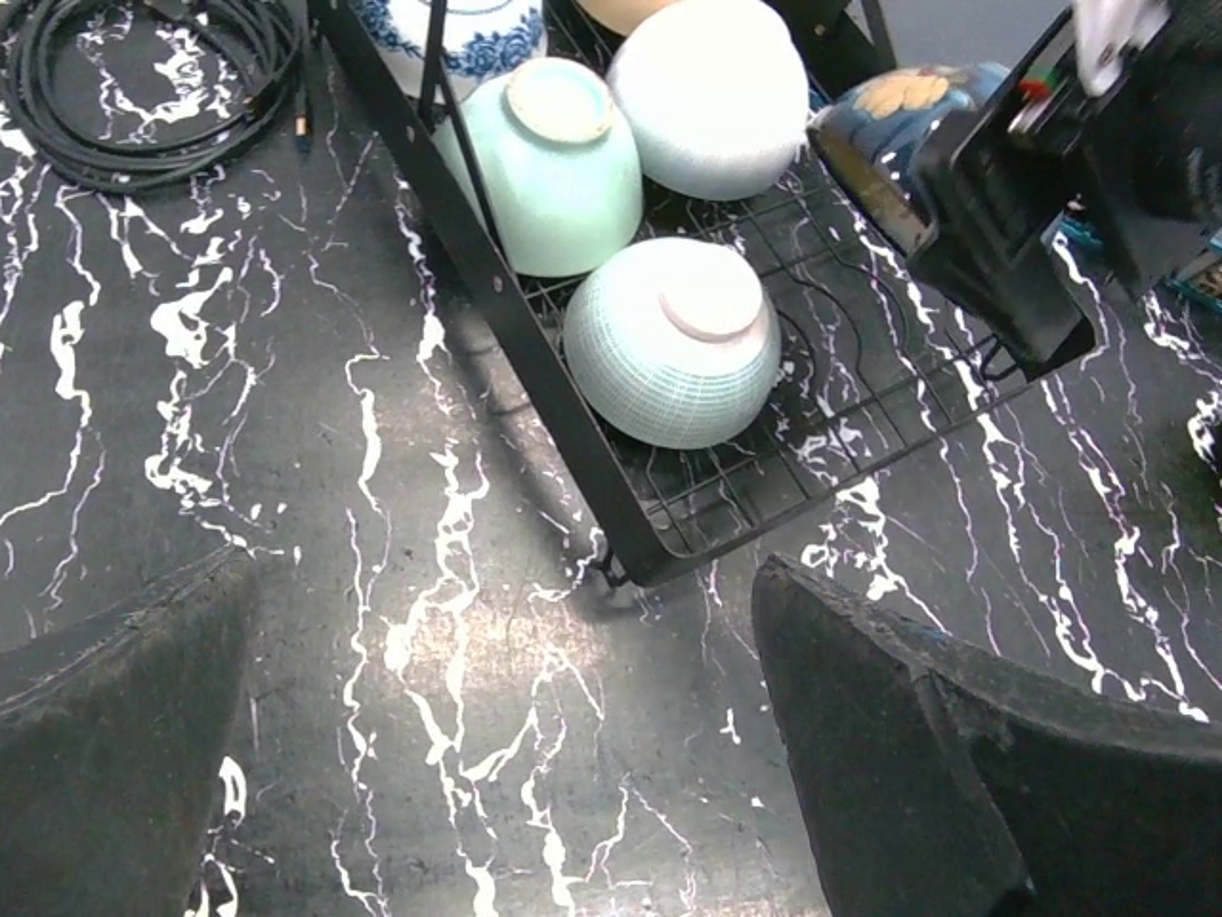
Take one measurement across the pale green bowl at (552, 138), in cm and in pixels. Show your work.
Real size ≈ 7.8 cm
Opposite edges: (486, 189), (632, 143)
Size in pixels = √((632 − 486)² + (189 − 143)²) = 153 px
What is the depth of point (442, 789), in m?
0.356
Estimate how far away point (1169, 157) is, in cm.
22.9
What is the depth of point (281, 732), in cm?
35.3
